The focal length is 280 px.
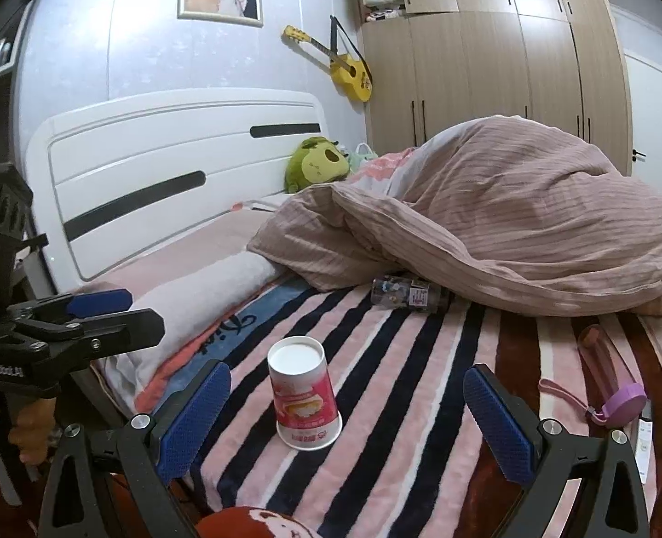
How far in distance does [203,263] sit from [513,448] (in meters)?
0.677

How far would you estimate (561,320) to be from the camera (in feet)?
1.311

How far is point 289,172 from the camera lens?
1.238 m

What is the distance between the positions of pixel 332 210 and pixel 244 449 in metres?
0.482

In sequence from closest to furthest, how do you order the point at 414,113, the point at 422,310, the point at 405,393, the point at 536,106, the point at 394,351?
the point at 405,393
the point at 394,351
the point at 422,310
the point at 536,106
the point at 414,113

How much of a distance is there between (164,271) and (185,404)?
1.997 feet

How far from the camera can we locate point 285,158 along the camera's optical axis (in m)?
1.259

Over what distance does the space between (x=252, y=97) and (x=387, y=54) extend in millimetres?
1394

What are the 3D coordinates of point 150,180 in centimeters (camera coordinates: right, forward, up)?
(-57.1, 73.0, 28.6)

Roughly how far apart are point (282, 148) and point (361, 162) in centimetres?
84.4

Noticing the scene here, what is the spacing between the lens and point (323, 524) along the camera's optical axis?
8.00 inches

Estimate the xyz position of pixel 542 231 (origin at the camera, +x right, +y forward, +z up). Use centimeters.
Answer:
(35.9, 38.2, 7.0)

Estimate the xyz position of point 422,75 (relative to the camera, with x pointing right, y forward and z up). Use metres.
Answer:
(0.658, 1.681, 1.467)

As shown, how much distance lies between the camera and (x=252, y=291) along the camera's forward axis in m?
0.579

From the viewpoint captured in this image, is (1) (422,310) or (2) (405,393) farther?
(1) (422,310)

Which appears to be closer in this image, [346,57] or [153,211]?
[153,211]

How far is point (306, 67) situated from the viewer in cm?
141.8

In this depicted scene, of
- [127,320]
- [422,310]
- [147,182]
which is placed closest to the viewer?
[127,320]

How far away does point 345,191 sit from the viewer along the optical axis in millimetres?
546

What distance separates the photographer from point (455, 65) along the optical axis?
4.950 feet

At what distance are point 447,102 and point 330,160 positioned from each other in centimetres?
117.0

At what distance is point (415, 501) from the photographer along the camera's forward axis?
0.206 m

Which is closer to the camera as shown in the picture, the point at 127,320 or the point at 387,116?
the point at 127,320
